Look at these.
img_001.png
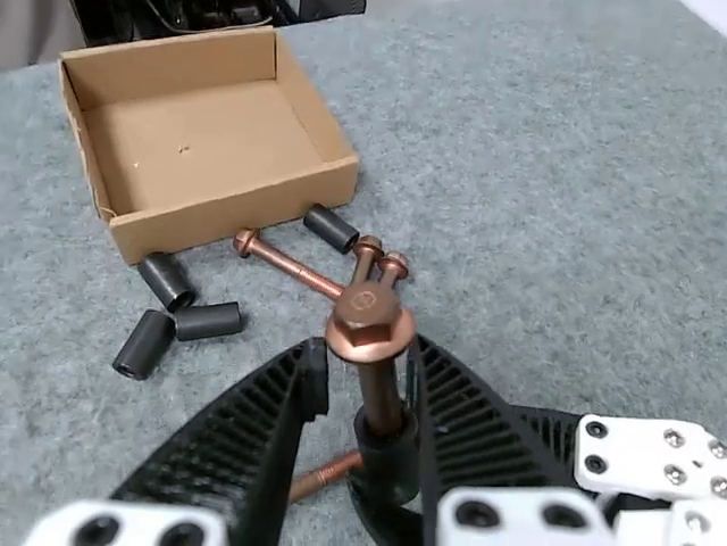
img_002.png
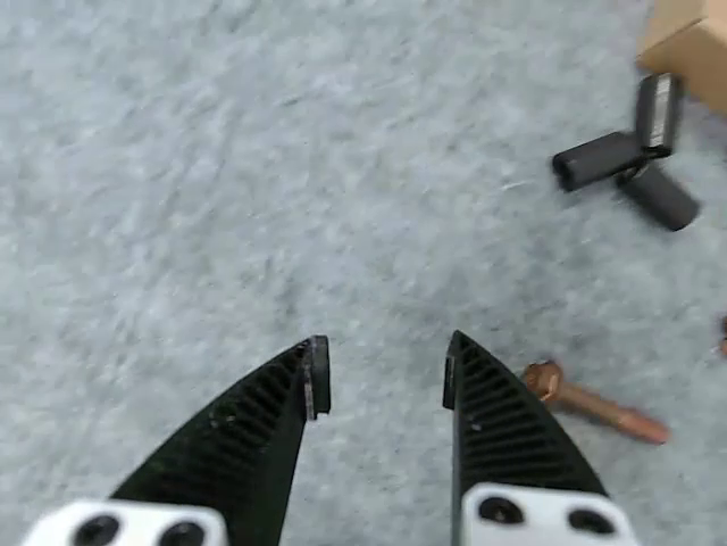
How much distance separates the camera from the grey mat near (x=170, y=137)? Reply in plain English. The grey mat near (x=170, y=137) lies at roughly 0.217 metres from the camera.
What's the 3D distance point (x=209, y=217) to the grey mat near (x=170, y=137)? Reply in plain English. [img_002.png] As the crow flies, point (x=209, y=217) to the grey mat near (x=170, y=137) is 0.037 metres.
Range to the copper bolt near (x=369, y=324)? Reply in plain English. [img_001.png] The distance between the camera and the copper bolt near (x=369, y=324) comes out to 0.122 metres.
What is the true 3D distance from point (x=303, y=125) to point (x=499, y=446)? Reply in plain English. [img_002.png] Between point (x=303, y=125) and point (x=499, y=446), the distance is 0.170 metres.
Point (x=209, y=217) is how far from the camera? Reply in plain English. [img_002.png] Point (x=209, y=217) appears at a camera distance of 0.218 metres.
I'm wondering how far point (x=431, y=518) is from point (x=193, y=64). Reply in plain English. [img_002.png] The straight-line distance between point (x=193, y=64) and point (x=431, y=518) is 0.219 metres.
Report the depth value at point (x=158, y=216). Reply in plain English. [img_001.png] Along the camera's viewing axis, point (x=158, y=216) is 0.285 metres out.
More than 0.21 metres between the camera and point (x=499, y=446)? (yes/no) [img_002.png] No
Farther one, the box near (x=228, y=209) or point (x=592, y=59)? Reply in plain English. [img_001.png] For the box near (x=228, y=209) versus point (x=592, y=59), the deeper object is point (x=592, y=59).
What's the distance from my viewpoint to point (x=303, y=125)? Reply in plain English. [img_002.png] The camera sees point (x=303, y=125) at a depth of 0.225 metres.
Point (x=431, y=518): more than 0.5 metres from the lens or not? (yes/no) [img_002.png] No
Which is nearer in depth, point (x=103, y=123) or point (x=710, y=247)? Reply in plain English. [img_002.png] Comparing point (x=103, y=123) and point (x=710, y=247), the smaller distance from the camera belongs to point (x=103, y=123).
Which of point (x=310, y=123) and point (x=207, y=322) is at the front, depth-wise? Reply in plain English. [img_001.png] From the camera's viewpoint, the closer of point (x=310, y=123) and point (x=207, y=322) is point (x=207, y=322).
